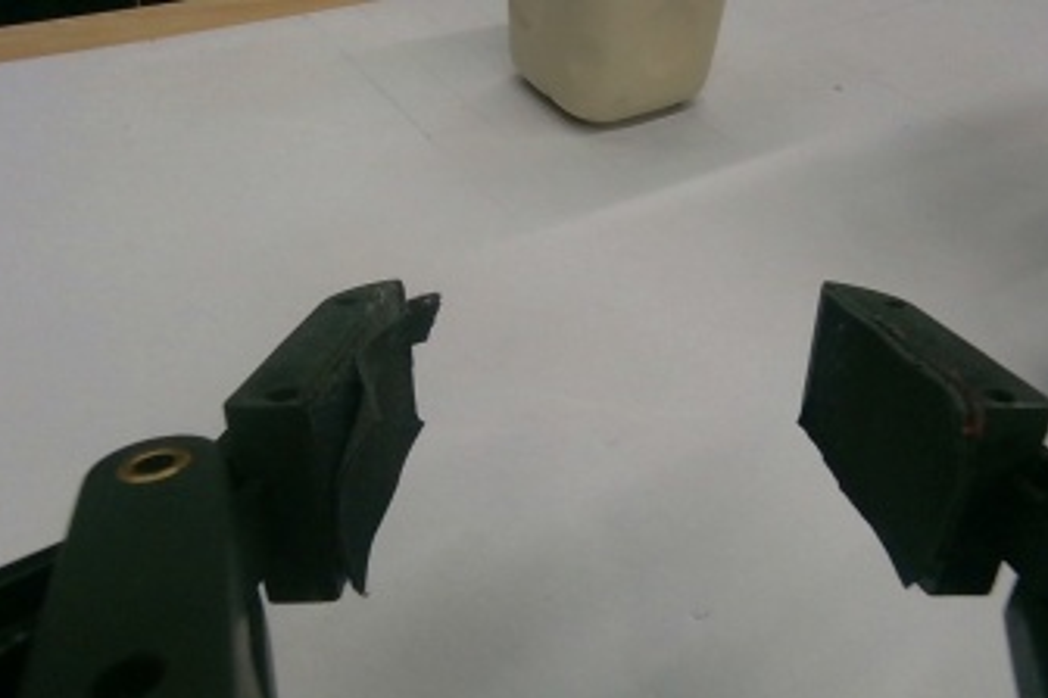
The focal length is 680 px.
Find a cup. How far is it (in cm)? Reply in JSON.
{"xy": [616, 54], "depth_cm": 28.6}
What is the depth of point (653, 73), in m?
0.303
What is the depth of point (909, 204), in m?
0.297
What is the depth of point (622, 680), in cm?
15.6
